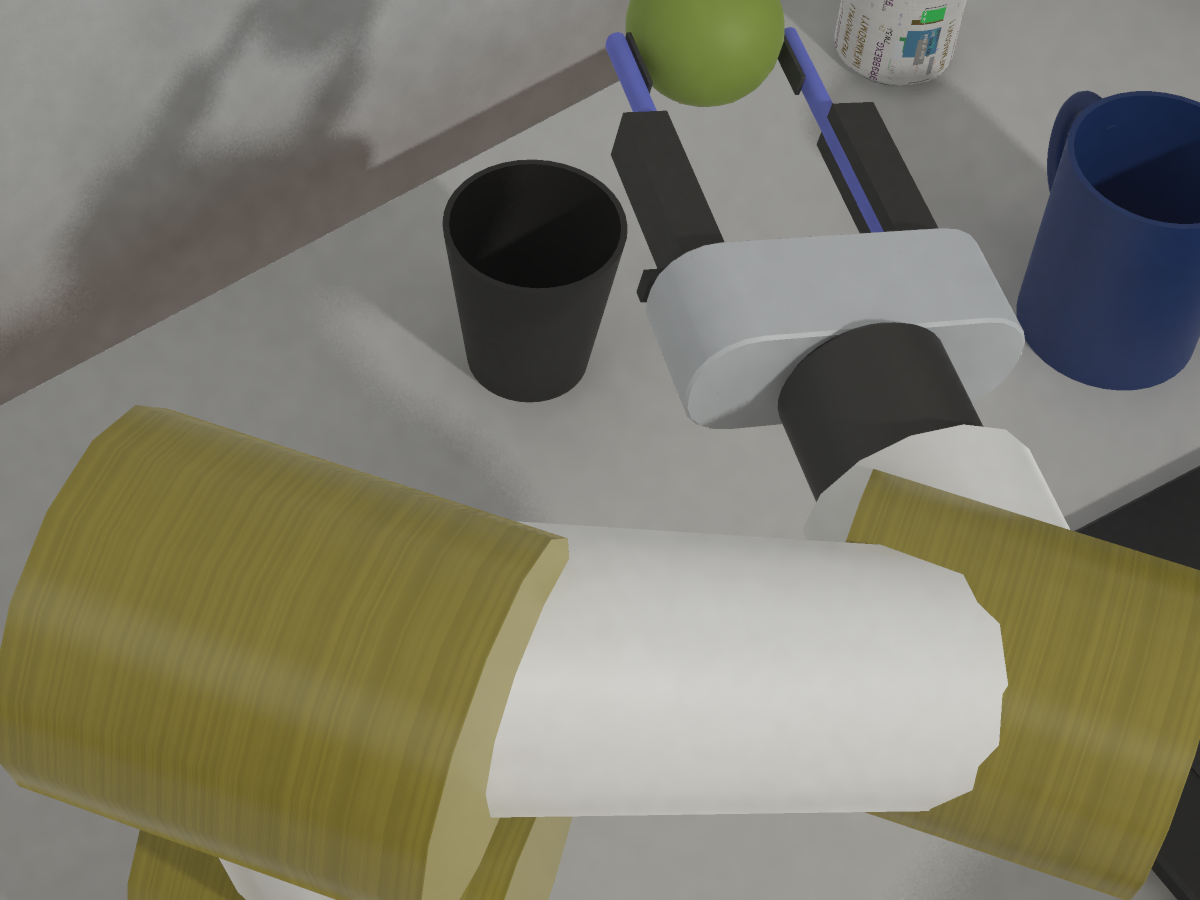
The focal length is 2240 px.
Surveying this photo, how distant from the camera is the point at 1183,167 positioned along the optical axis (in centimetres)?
108.6

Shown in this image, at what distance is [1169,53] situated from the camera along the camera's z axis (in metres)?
1.25

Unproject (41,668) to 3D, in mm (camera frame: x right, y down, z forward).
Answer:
(-132, 52, 530)

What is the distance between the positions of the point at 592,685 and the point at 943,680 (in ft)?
0.38

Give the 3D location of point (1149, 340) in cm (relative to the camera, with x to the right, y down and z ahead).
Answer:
(26.2, -5.2, 106.6)

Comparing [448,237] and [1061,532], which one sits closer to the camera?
[1061,532]

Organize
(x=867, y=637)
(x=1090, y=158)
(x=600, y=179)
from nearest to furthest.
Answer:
(x=867, y=637)
(x=1090, y=158)
(x=600, y=179)

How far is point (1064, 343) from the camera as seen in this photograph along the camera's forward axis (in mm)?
1084

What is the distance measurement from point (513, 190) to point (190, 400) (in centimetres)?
18.1

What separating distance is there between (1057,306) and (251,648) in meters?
0.64

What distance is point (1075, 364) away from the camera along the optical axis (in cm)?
108.9

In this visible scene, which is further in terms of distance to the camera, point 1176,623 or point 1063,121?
point 1063,121

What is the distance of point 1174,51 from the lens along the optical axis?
4.115 ft

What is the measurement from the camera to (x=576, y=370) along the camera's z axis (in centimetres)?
106.0

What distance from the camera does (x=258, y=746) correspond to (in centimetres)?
52.1

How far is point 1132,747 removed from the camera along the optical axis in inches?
25.10

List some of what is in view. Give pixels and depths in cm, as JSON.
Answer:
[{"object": "cup", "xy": [532, 249], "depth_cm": 107.2}]

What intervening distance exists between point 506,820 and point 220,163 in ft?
1.79
